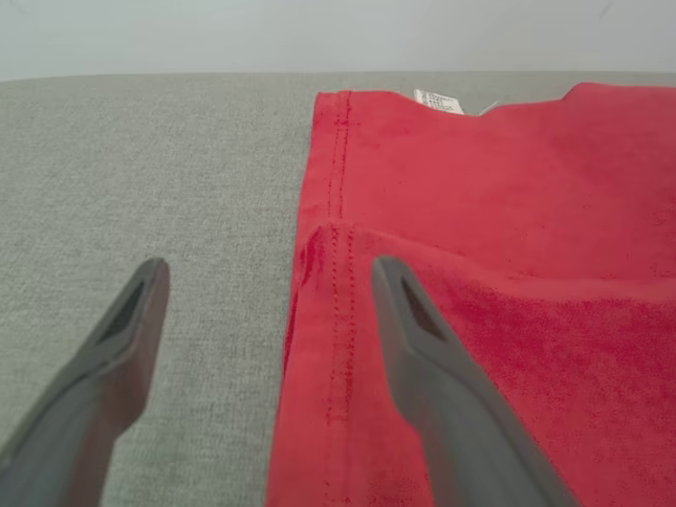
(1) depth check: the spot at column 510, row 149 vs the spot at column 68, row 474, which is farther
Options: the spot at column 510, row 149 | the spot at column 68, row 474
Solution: the spot at column 510, row 149
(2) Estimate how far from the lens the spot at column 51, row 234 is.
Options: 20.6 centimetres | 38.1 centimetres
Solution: 20.6 centimetres
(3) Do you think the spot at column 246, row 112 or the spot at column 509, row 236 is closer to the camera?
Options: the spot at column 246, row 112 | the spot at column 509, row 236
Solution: the spot at column 509, row 236
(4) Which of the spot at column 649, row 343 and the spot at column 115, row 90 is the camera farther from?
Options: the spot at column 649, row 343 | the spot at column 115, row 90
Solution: the spot at column 115, row 90
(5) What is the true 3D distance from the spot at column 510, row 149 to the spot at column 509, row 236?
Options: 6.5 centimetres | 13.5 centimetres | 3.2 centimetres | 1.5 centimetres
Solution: 6.5 centimetres
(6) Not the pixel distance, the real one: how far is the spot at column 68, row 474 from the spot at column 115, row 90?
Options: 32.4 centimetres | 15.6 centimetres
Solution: 32.4 centimetres
